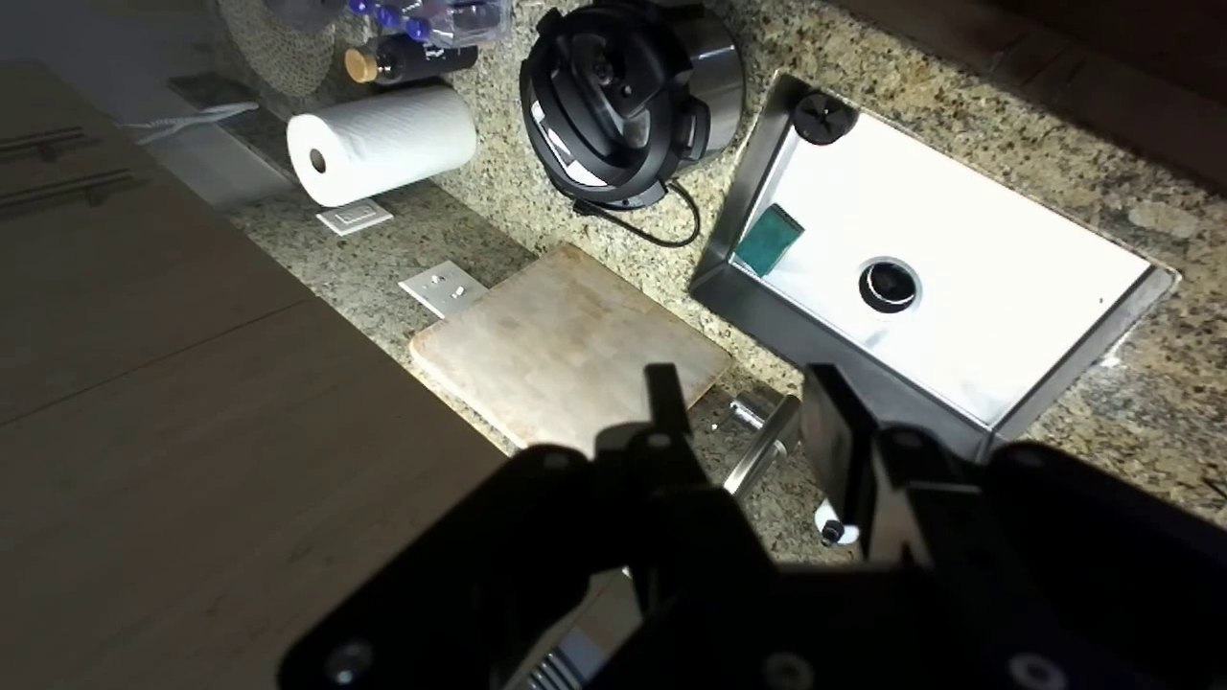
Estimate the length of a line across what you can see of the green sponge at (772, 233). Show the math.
Physical span ≈ 10.9 cm
Opposite edges: (747, 265), (788, 215)
Span in the image = √((788 - 747)² + (265 - 215)²) = 65 px
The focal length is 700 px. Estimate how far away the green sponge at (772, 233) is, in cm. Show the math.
Distance = focal length · physical span / span in the image = 700 · 10.9 / 65 = 117.4 cm
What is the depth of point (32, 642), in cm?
42.8
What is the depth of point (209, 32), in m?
1.412
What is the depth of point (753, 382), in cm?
116.4
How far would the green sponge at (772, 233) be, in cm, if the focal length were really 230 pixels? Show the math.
Distance = focal length · physical span / span in the image = 230 · 10.9 / 65 = 38.6 cm
